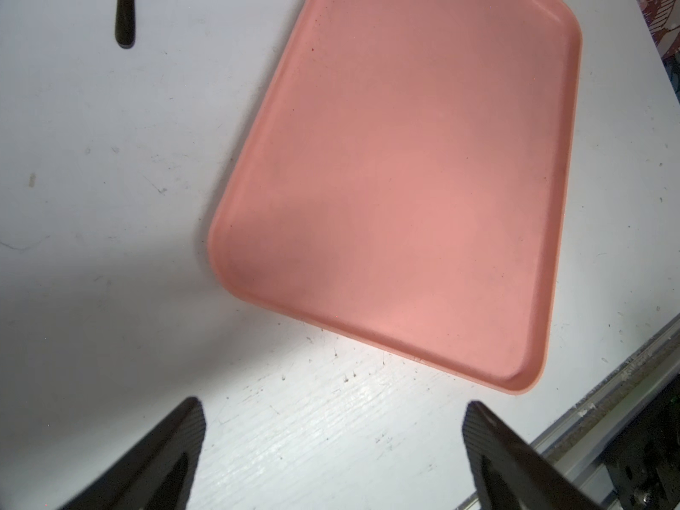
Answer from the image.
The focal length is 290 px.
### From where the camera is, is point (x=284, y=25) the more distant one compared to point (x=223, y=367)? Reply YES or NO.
YES

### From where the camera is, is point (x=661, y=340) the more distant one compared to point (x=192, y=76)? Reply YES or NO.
YES

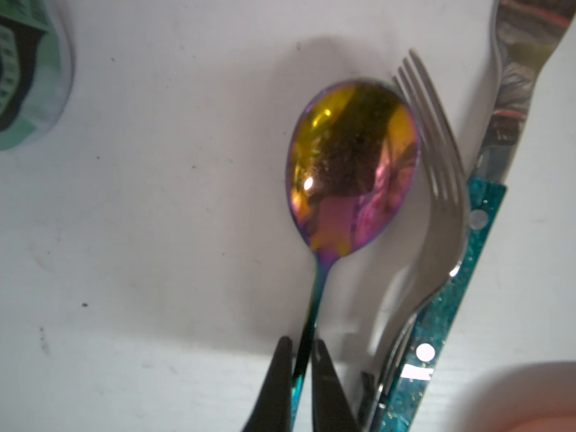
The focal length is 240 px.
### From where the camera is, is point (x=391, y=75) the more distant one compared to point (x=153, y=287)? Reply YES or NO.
NO

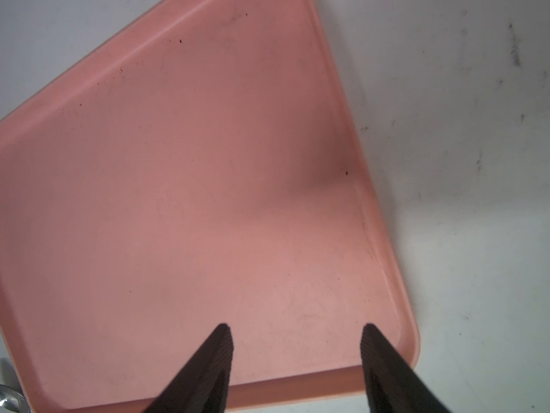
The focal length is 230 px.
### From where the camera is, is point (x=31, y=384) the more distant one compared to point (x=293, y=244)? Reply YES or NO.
YES

